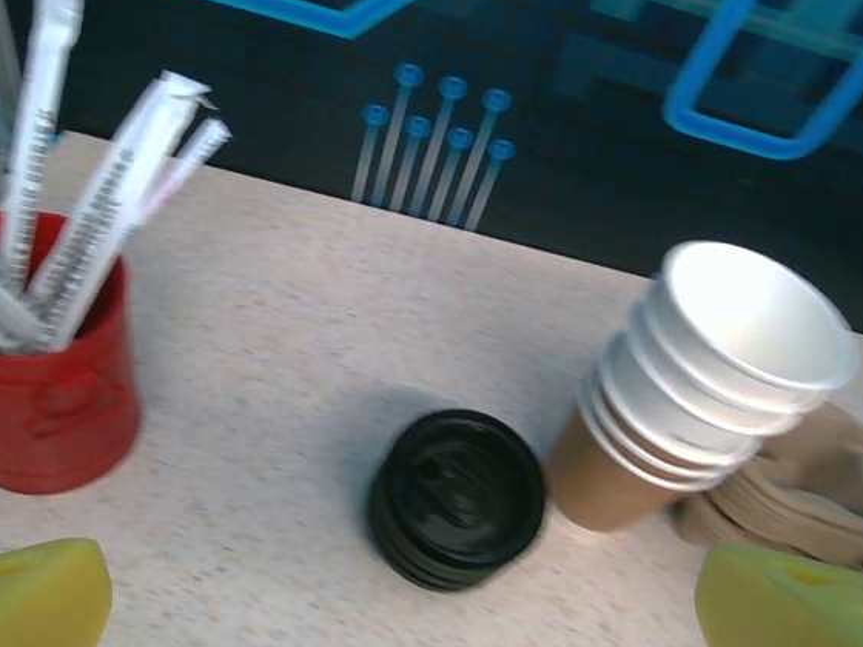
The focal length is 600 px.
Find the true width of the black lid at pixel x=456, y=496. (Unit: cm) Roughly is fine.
10

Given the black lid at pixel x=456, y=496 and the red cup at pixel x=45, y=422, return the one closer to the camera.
red cup

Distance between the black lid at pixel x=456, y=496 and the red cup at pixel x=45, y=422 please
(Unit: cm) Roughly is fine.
21

